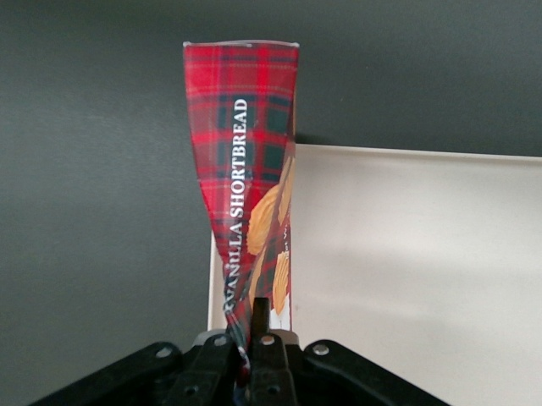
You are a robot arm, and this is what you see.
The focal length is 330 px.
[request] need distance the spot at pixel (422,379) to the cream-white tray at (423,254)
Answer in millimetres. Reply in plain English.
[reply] 99 millimeters or so.
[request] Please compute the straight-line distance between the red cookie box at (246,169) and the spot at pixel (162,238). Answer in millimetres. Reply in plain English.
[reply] About 174 millimeters apart.
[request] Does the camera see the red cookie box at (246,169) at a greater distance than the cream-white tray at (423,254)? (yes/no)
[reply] No.
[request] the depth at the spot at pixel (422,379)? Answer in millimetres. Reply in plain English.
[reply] About 258 millimeters from the camera.
